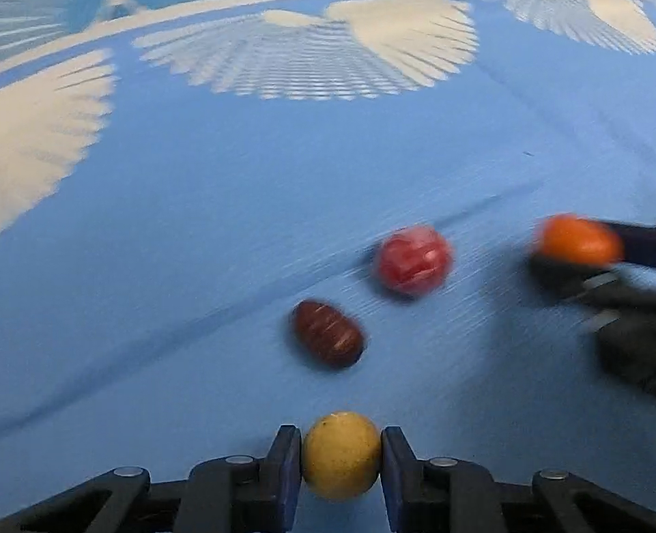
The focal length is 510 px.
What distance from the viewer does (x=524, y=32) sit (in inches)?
15.67

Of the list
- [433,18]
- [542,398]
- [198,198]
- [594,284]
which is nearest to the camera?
[594,284]

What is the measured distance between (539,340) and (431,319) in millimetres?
50

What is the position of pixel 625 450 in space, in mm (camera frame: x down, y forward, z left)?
(73, 173, -123)

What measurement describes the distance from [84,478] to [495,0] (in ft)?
1.672

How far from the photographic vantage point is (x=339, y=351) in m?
0.190

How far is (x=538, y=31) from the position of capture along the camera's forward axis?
40.3 cm

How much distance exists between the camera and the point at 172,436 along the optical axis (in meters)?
0.178

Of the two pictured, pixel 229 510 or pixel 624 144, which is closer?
pixel 229 510

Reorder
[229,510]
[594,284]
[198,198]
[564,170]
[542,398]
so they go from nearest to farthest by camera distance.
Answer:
[229,510] < [594,284] < [542,398] < [198,198] < [564,170]

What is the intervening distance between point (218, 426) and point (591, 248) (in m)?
0.165

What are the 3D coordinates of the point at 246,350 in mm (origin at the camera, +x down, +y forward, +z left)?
(34, 202, 33)

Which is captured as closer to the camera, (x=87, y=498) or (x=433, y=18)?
(x=87, y=498)

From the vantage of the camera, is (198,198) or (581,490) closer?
(581,490)

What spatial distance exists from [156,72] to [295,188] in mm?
154

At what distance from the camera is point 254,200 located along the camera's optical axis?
25.3 centimetres

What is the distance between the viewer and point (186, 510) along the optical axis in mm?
78

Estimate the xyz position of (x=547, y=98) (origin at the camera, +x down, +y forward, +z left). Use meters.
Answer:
(-0.124, 0.328, -0.155)

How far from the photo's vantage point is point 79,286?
8.59 inches

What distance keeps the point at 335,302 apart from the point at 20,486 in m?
0.154

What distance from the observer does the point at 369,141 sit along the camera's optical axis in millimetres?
284

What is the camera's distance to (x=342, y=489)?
0.128 metres

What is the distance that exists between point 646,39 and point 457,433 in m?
0.504
